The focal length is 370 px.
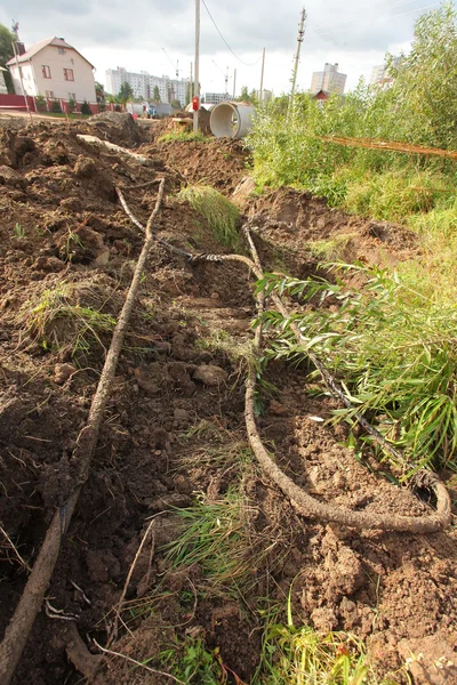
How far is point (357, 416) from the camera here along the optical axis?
1965 mm

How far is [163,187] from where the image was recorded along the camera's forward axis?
477 centimetres

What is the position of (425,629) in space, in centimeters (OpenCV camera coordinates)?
(68, 100, 129)

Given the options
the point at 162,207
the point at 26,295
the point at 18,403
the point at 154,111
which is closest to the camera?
the point at 18,403

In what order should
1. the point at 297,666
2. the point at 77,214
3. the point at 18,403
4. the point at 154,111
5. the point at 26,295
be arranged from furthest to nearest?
the point at 154,111 > the point at 77,214 > the point at 26,295 > the point at 18,403 > the point at 297,666

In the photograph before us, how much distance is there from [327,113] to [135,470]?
22.0 ft

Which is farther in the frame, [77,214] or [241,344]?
[77,214]

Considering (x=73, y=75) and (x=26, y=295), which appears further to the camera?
(x=73, y=75)

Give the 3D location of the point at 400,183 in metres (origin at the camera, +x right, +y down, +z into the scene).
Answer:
(2.36, -2.19, 5.10)

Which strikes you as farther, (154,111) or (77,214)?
(154,111)

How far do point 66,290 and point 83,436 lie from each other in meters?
1.00

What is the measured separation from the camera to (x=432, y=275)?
3.33 metres

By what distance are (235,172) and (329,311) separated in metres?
6.09

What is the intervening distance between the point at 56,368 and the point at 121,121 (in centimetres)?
1479

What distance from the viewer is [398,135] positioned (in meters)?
5.92

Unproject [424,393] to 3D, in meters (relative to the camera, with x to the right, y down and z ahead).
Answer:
(0.99, 0.26, 1.87)

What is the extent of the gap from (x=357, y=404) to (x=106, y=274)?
6.55 feet

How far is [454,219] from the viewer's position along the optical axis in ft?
13.7

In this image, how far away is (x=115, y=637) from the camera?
1252 mm

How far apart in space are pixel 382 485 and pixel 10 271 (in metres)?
2.68

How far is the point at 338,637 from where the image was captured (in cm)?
131

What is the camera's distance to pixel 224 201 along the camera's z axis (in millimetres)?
4691

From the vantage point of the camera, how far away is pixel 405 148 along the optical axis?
4.63 metres
